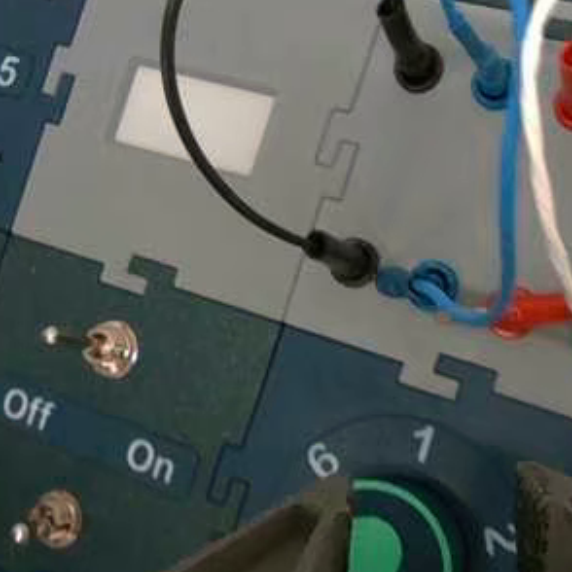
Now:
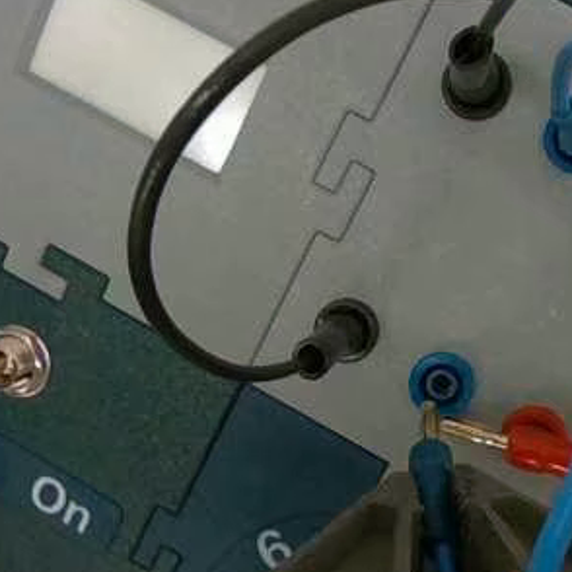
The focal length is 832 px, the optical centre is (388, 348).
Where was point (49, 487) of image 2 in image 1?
[141, 448]
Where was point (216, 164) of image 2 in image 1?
[246, 169]
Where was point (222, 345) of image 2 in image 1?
[264, 299]
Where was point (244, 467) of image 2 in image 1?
[290, 394]
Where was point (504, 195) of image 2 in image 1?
[453, 138]
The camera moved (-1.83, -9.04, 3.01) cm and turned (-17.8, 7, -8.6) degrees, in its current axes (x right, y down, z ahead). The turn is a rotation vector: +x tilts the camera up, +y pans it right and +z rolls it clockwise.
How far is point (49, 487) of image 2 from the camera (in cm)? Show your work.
Same point in image 1: (141, 448)
Lens distortion: small
Corrected for the turn = (141, 448) rotated by (17.8, -7, 8.6) degrees = (26, 137)
Parallax in y = 137 - 487 = -350 px
Pixels from centre = 137 - 348 = -211 px
Depth = (focal length × move down - pixels from centre × move ahead) / parallax = (832 × (-9.04) - (-211) × 3.01) / (-350) = (-7521.28 - (-635.11)) / (-350) = -6886.17 / (-350) = 19.7 cm
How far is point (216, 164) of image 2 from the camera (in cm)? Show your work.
Same point in image 1: (246, 169)
Lens distortion: small
Corrected for the turn = (246, 169) rotated by (17.8, -7, 8.6) degrees = (166, -173)
Parallax in y = -173 - 164 = -337 px
Pixels from centre = -173 - 348 = -521 px
Depth = (focal length × move down - pixels from centre × move ahead) / parallax = (832 × (-9.04) - (-521) × 3.01) / (-337) = (-7521.28 - (-1568.21)) / (-337) = -5953.07 / (-337) = 17.7 cm
